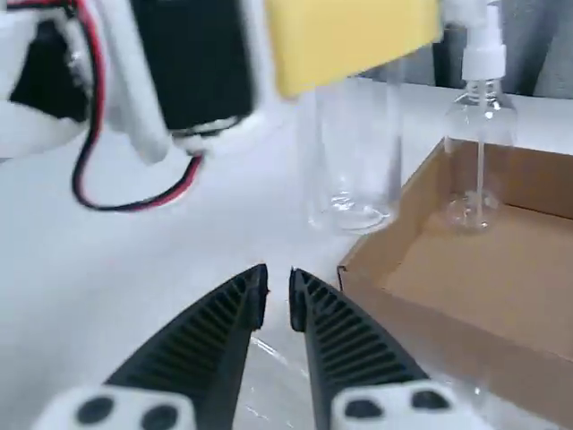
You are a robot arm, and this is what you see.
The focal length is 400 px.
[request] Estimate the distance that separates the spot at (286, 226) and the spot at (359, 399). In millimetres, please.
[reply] 287 mm
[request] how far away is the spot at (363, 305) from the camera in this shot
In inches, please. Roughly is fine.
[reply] 10 in
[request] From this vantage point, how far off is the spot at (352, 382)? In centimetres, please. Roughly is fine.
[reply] 9 cm
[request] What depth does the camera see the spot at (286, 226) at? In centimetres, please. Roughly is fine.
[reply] 36 cm
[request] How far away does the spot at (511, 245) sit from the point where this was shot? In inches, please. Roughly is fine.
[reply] 11 in
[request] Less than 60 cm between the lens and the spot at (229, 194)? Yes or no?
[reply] Yes
